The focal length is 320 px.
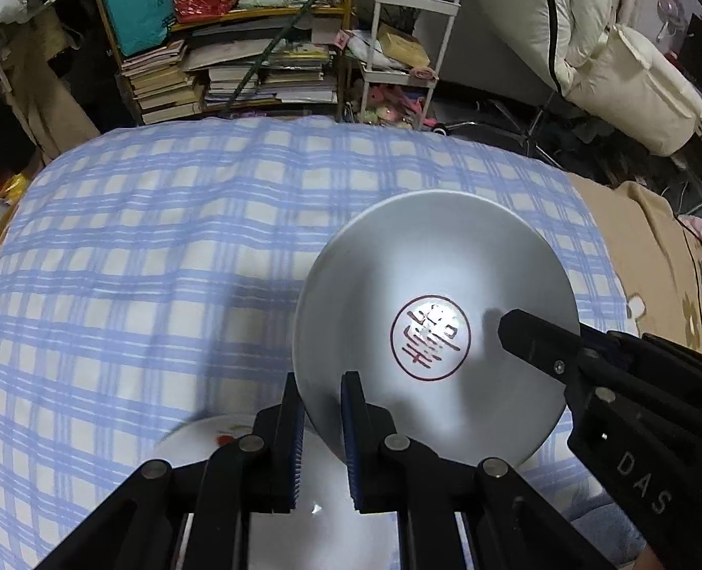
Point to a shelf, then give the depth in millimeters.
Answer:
[235, 78], 768 millimeters

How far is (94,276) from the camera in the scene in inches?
9.38

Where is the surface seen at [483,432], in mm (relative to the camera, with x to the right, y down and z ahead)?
(63, 67, 127)

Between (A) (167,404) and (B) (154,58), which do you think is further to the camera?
(B) (154,58)

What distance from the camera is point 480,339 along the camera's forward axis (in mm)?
148

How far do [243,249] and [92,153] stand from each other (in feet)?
1.072

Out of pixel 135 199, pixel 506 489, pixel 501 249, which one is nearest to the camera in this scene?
pixel 506 489

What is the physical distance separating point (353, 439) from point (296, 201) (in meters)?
0.263

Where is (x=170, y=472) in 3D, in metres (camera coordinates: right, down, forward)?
(-0.043, 0.045, 0.058)

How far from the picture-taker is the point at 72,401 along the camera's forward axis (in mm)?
185

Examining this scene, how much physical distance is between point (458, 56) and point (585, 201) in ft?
3.251

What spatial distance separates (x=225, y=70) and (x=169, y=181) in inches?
27.84

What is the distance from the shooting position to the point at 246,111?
0.906 meters

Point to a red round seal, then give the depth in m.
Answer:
(431, 339), 0.149 m

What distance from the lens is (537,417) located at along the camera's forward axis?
0.112 m

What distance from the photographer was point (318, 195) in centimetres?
31.1

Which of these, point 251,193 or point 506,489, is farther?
point 251,193

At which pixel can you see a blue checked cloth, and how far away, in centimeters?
[147, 274], 25.0 centimeters

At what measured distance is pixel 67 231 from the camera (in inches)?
10.11

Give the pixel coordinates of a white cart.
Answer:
[411,42]

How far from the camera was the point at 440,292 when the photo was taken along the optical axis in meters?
0.150
